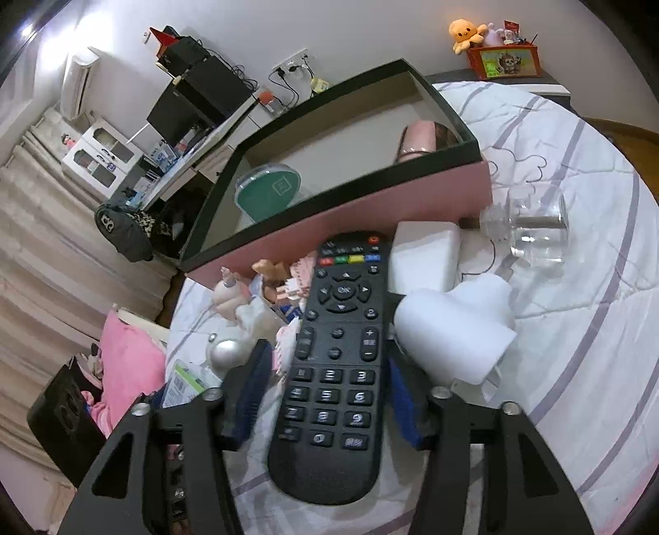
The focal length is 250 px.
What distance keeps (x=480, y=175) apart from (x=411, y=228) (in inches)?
2.12

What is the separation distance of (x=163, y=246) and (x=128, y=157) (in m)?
1.058

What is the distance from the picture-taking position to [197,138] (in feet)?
4.335

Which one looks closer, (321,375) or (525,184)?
(321,375)

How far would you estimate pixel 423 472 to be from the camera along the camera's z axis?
94mm

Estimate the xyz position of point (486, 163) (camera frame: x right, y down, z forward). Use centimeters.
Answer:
(8.6, -6.4, 10.5)

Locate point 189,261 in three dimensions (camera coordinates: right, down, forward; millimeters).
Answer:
(-132, -20, 223)

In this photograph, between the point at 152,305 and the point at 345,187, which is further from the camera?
the point at 152,305

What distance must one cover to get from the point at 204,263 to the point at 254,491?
7.83 inches

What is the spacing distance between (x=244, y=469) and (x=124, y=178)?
8.396 ft

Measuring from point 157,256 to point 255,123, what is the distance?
5.903 ft

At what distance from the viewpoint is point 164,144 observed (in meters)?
1.613

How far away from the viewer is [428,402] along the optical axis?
0.237 feet

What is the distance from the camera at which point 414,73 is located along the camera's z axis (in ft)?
0.613

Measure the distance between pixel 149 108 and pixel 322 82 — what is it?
1423 mm

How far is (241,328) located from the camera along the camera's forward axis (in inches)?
6.29

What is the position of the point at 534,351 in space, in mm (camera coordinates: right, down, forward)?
(103, 34, 89)

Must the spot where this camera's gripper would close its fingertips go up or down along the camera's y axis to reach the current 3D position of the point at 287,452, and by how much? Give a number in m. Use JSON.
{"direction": "down", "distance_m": 0.029}

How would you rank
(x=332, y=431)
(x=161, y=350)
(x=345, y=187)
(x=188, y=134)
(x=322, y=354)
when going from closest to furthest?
(x=332, y=431), (x=322, y=354), (x=345, y=187), (x=161, y=350), (x=188, y=134)

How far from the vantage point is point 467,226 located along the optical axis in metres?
0.141

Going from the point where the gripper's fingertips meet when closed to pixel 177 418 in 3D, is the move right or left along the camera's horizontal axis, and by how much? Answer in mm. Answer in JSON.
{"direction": "left", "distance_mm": 50}

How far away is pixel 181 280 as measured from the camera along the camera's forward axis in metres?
2.187

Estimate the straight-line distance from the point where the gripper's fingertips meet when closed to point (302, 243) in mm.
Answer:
83

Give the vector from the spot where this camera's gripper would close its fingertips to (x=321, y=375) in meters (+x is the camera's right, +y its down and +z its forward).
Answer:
(-0.003, 0.002, -0.028)

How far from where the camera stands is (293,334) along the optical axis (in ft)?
0.429

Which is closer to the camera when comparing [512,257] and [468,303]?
[468,303]

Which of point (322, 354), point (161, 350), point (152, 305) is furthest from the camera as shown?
point (152, 305)
